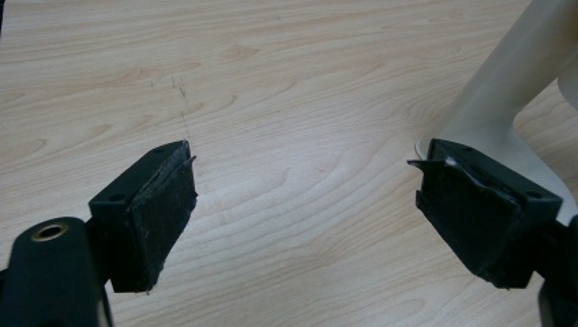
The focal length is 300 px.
**Question:** Is distance camera to the spot at [490, 164] smaller than 41 mm? Reply YES or NO.
**Answer:** NO

**Question:** Now find how far the spot at [142, 57] is from the spot at [406, 199]. Use millimeters. Use a full sentence.
**Answer:** A string stretched from the spot at [406, 199] to the spot at [142, 57] would measure 298 mm.

**Question:** I need to know: is the spot at [244, 304] over 480 mm from the camera? Reply YES or NO.
**Answer:** NO

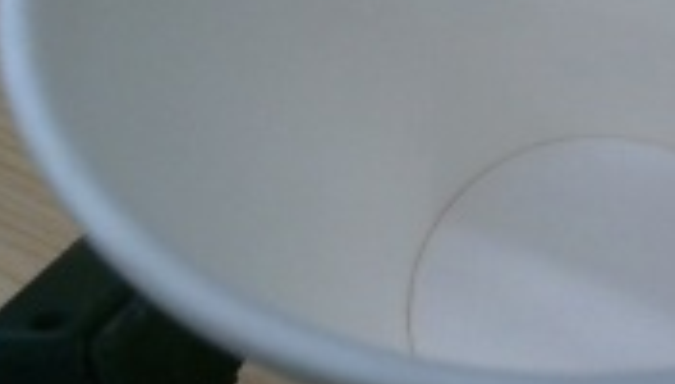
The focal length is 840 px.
**Question:** Is distance camera to the spot at [630, 266] smaller than 40 mm? Reply YES or NO.
**Answer:** NO

**Question:** Now find how far the spot at [584, 316] is from the spot at [481, 301]. Use millimeters. Use a full sentence.
**Answer:** A string stretched from the spot at [481, 301] to the spot at [584, 316] would measure 13 mm.

**Question:** I need to know: is the spot at [481, 301] over 57 mm from the camera? Reply YES or NO.
**Answer:** YES

